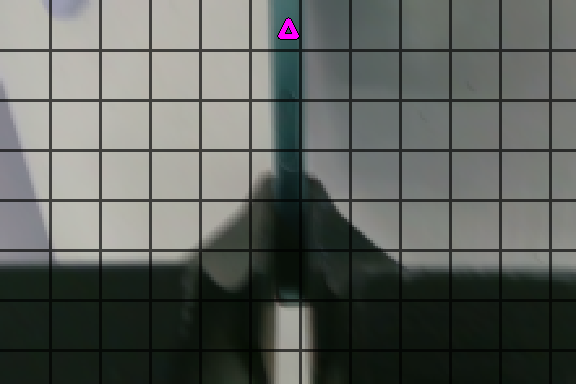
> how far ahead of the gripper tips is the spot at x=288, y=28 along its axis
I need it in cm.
roughly 0.5 centimeters
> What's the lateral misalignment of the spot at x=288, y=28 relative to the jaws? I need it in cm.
left 0.1 centimeters
